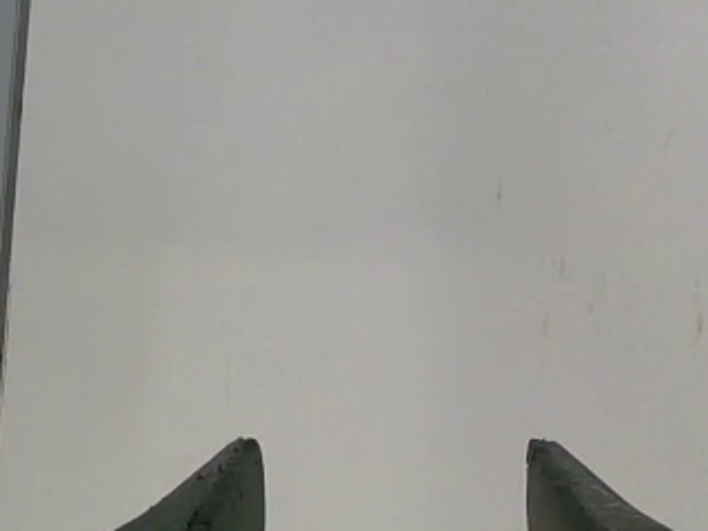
- I want to know how far point (303, 28) is from point (588, 218).
1) 0.056 metres
2) 0.121 metres
3) 0.026 metres
- 2
- What's the distance to point (193, 84) from the camera position?
1) 0.533 metres
2) 0.327 metres
3) 0.869 metres
4) 0.200 metres
- 2
- What depth does the camera see point (588, 218) at?
1) 0.286 metres
2) 0.487 metres
- 1
- Does point (25, 193) lie beyond 0.76 metres of the camera?
1) No
2) Yes
- 1
